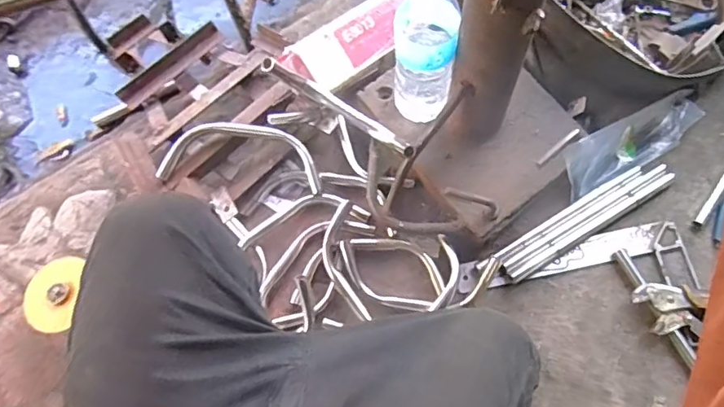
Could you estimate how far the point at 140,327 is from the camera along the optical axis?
0.51 meters

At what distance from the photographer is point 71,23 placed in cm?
117.7

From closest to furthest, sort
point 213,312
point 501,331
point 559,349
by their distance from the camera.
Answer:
point 213,312 < point 501,331 < point 559,349

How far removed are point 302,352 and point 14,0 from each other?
0.38 metres

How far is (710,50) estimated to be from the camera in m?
0.74

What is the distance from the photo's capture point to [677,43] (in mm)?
851

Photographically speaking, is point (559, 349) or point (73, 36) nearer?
point (559, 349)

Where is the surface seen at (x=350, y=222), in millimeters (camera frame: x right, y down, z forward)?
(-12, 29, 827)

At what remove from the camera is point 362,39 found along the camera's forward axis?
0.83m

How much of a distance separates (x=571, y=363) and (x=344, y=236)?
1.238 feet

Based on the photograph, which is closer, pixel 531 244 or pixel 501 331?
pixel 501 331

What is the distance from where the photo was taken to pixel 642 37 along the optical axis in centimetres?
86.6

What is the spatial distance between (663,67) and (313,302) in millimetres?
691

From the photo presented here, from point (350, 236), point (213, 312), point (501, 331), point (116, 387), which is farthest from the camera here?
point (350, 236)

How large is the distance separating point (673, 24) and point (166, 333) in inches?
36.03

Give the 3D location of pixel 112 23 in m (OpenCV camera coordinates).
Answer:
(-0.500, -0.371, 1.185)

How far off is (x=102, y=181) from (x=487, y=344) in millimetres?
655

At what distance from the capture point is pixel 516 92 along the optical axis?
80.0 centimetres

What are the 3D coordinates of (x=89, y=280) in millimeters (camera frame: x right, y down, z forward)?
(-252, 73, 548)

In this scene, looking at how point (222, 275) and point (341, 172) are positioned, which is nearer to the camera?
point (222, 275)

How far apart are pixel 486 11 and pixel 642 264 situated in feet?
1.53

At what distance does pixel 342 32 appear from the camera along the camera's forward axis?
2.697ft

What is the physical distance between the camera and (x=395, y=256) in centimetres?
79.9
